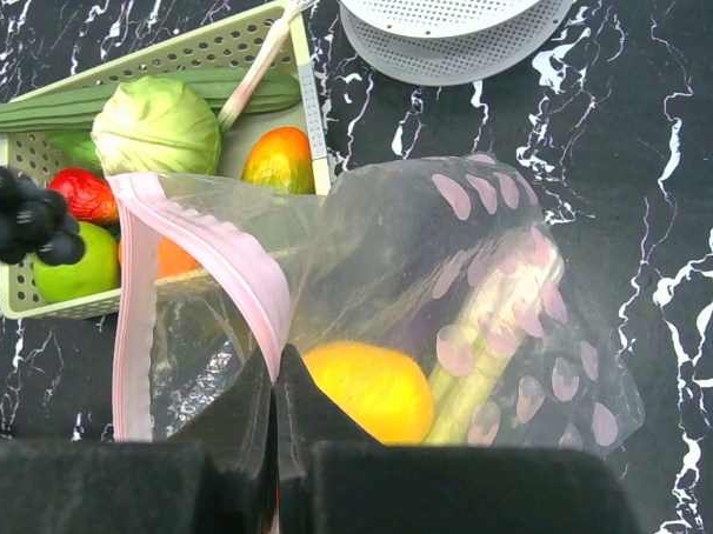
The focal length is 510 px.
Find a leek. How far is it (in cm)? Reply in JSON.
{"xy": [258, 65], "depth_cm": 41.0}
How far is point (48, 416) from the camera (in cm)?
49.5
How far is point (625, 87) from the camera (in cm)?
38.5
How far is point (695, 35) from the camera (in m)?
0.376
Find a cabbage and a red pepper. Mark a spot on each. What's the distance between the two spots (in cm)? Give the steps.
Cabbage: pixel (157, 124), depth ≈ 37.3 cm
Red pepper: pixel (86, 194), depth ≈ 46.8 cm
Difference across the image ≈ 9.5 cm
Depth difference = 46.8 - 37.3 = 9.5 cm
Total distance = √(difference across the image² + depth difference²) = √(9.5² + 9.5²) = 13.4 cm
